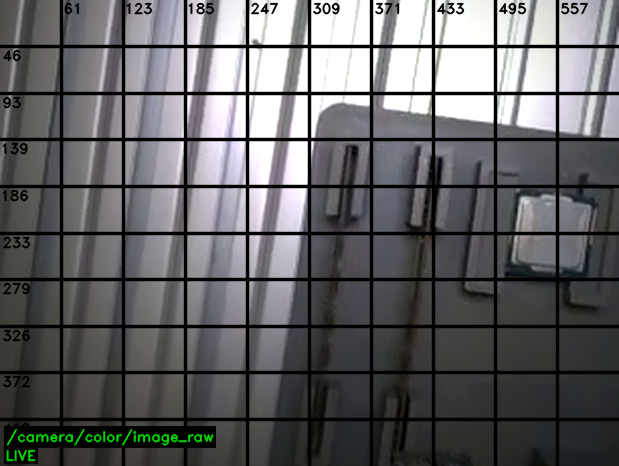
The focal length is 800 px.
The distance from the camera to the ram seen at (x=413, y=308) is 0.35 m.
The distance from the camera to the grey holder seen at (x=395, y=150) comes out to 0.35 m.
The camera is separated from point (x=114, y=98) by 0.37 m.
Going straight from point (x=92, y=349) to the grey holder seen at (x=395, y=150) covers 0.17 m.
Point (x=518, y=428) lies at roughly 0.36 m from the camera.
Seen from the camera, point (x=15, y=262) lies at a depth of 0.37 m.
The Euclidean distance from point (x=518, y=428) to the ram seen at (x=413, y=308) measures 0.07 m.
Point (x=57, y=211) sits 0.37 m from the camera.
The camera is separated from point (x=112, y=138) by 0.37 m.
